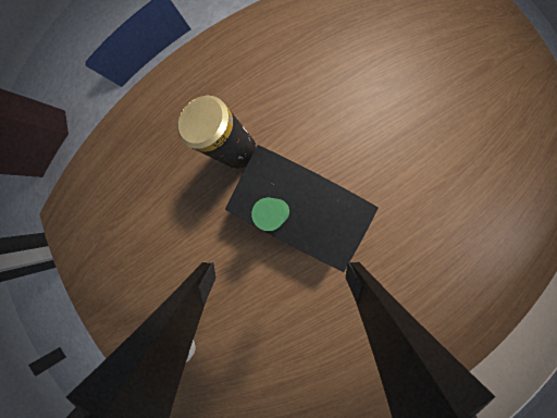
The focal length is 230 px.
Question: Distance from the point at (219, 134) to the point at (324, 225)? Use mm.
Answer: roughly 146 mm

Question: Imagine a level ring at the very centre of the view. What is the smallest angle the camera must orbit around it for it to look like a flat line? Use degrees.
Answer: roughly 84 deg

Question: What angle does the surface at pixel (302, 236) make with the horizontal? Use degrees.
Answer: roughly 0 deg

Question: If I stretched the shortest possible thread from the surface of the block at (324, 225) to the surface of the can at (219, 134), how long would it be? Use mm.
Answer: roughly 12 mm

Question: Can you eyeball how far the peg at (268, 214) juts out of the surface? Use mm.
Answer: roughly 65 mm

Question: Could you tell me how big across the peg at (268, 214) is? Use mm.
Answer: roughly 28 mm

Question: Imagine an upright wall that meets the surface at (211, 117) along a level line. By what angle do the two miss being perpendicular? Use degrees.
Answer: roughly 0 deg

